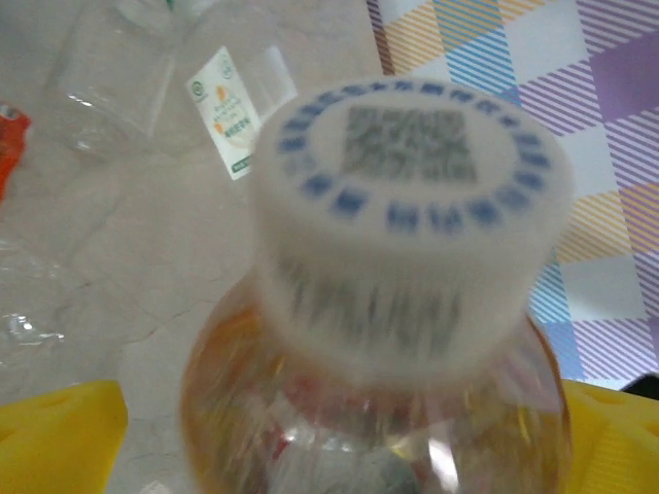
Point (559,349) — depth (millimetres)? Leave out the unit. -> 604
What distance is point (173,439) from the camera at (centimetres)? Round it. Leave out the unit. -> 28
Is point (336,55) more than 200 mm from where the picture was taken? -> Yep.
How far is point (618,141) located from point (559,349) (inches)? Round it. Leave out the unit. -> 12
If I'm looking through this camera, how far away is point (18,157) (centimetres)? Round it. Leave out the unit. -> 19
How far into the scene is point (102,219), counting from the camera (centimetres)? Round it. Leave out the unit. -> 27
